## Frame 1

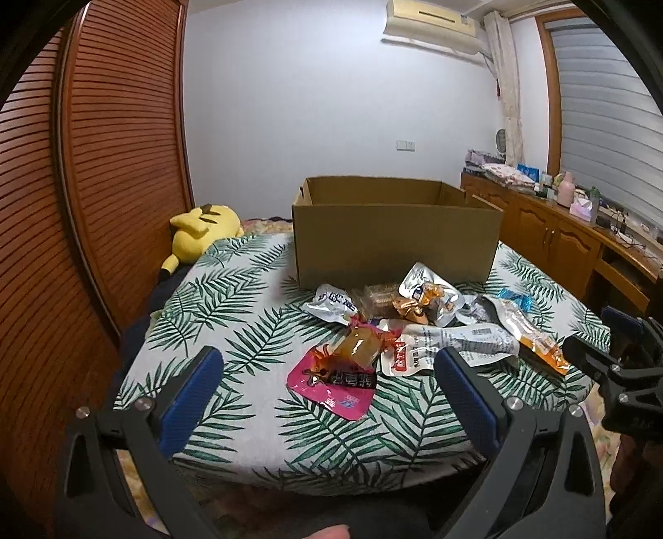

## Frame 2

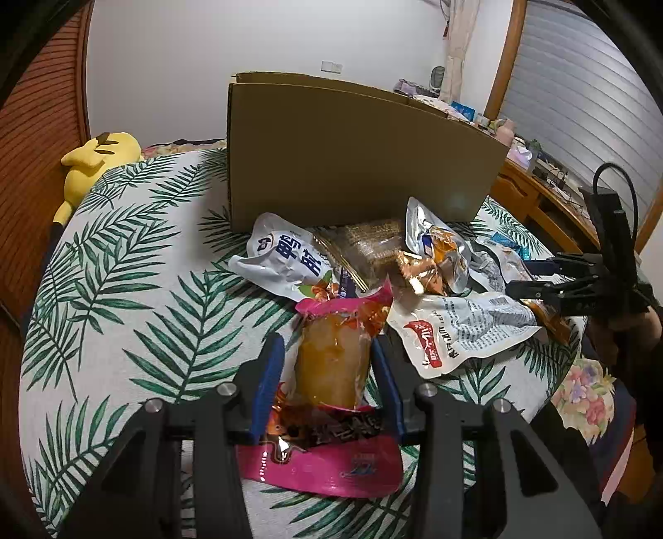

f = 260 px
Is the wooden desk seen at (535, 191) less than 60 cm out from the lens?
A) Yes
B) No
B
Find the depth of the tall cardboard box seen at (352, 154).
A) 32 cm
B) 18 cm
B
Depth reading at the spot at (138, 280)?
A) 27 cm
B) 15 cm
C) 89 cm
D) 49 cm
B
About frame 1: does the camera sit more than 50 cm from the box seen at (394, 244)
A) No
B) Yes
A
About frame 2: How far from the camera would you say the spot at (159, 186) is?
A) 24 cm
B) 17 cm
A
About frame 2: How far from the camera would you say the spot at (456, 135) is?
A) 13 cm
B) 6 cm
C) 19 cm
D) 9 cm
C
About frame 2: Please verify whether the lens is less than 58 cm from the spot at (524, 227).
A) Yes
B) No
A
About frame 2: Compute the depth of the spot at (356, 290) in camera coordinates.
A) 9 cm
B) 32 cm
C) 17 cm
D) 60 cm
C
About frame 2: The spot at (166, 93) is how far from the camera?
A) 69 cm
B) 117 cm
B
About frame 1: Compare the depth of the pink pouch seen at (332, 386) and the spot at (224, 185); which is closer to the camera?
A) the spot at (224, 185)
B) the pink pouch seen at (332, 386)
B
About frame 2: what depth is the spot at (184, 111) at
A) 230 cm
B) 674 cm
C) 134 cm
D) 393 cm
C
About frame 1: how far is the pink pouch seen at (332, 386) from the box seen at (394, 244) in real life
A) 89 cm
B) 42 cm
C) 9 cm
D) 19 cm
D
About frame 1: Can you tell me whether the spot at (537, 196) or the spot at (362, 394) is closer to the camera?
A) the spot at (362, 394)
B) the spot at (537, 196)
A
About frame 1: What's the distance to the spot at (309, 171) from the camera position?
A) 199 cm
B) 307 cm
A
